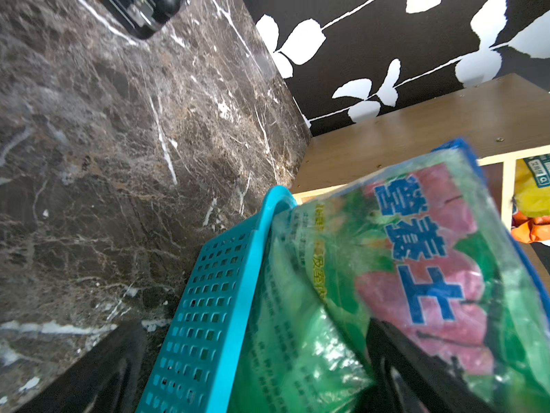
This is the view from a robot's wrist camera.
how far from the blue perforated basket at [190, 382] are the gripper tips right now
7.1 centimetres
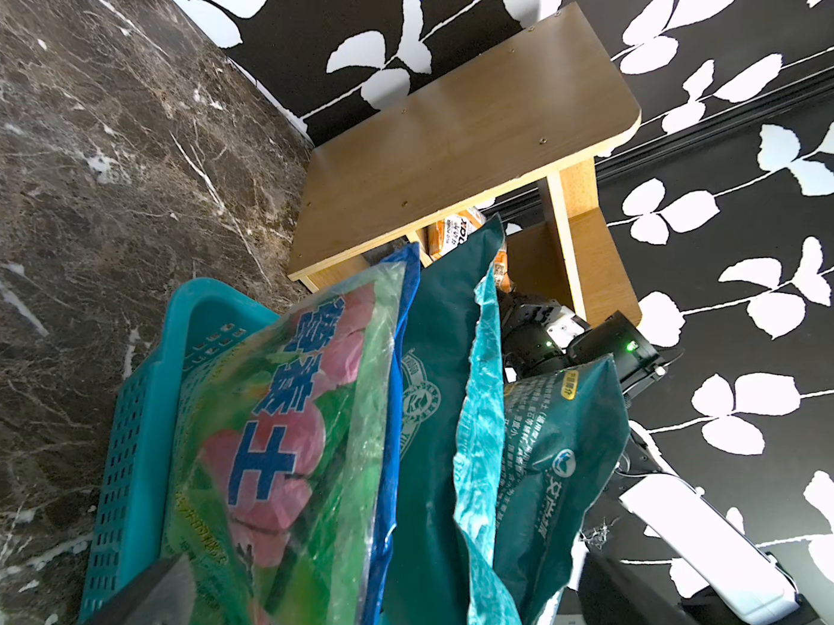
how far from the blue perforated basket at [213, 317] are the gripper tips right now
20.1 centimetres
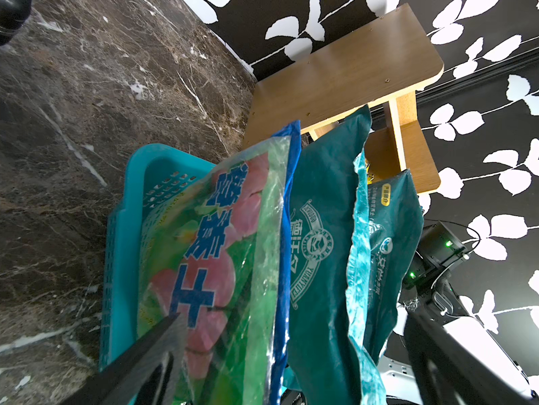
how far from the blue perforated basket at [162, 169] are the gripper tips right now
19.0 centimetres
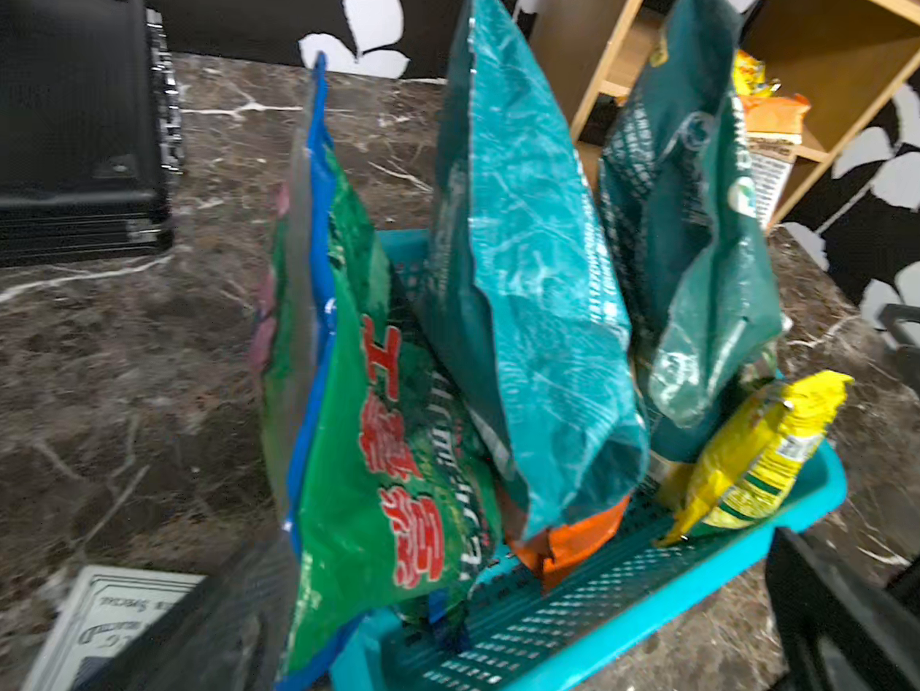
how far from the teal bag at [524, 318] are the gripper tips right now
6.2 centimetres
